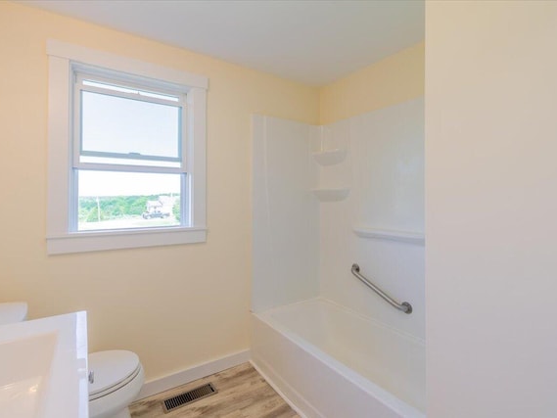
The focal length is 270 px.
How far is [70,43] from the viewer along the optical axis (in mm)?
1562

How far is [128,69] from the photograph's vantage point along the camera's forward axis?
1.73 meters

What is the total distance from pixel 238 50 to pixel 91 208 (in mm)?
1485

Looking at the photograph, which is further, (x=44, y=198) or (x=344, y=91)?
(x=344, y=91)

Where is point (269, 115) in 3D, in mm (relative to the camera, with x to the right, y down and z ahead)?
(-77, -815, 2339)

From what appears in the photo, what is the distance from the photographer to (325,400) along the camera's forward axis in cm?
154

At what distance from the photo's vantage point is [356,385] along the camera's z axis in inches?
53.7

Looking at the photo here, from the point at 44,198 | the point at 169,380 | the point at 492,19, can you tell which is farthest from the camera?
the point at 169,380

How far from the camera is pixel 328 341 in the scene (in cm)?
234

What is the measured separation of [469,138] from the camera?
794mm

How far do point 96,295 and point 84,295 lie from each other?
0.20 ft

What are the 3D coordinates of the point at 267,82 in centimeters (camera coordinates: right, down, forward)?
(-9, -109, 233)

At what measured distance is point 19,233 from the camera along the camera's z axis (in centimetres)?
146

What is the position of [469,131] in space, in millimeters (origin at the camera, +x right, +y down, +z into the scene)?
(552, -224, 793)

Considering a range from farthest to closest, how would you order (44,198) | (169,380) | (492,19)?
(169,380)
(44,198)
(492,19)

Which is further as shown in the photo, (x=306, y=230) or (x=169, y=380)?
(x=306, y=230)

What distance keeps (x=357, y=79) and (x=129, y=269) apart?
90.6 inches

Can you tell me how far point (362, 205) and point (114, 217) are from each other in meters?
1.86

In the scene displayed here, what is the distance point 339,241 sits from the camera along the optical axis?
2.45 m

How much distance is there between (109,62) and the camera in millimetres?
1670

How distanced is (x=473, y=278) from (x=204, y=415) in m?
1.68

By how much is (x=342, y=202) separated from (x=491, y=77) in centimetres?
170

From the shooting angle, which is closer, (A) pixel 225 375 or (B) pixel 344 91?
(A) pixel 225 375
